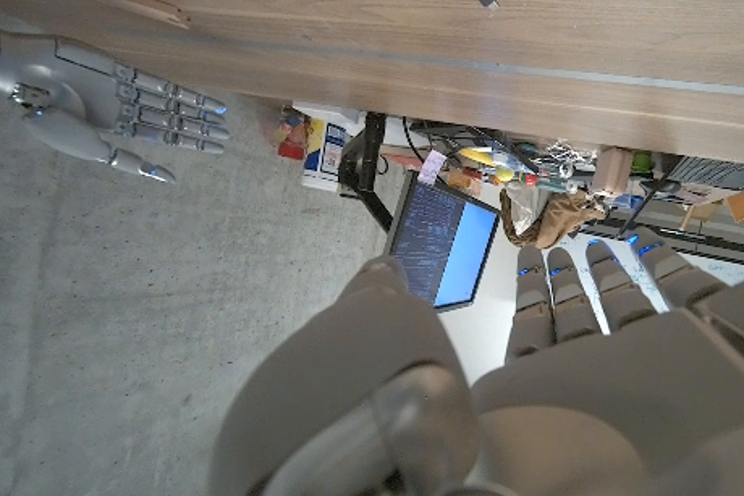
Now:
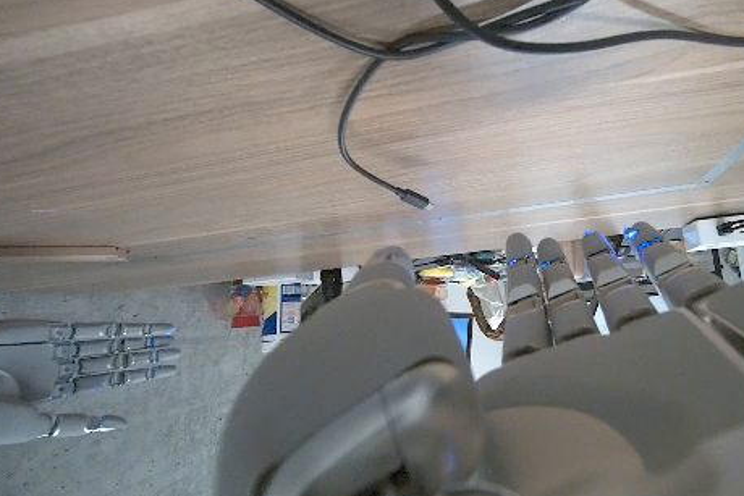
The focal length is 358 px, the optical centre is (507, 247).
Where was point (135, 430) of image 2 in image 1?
[185, 216]
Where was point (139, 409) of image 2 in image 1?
[192, 200]
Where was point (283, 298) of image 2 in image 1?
[328, 138]
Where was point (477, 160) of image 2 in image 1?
out of view
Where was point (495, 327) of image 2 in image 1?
[520, 232]
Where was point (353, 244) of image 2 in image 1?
[402, 80]
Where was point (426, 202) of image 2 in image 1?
out of view
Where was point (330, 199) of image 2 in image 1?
out of view
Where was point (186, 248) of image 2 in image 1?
[243, 32]
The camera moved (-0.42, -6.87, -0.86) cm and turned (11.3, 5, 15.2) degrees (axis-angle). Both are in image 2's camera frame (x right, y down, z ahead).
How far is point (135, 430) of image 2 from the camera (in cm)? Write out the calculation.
Match in image 1: (185, 216)
Lens distortion: small, but non-square pixels can throw off triangulation
Estimated depth ≈ 90.3 cm
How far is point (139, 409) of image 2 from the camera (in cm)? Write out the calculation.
Match in image 1: (192, 200)
Lens distortion: small, but non-square pixels can throw off triangulation
Estimated depth ≈ 91.7 cm
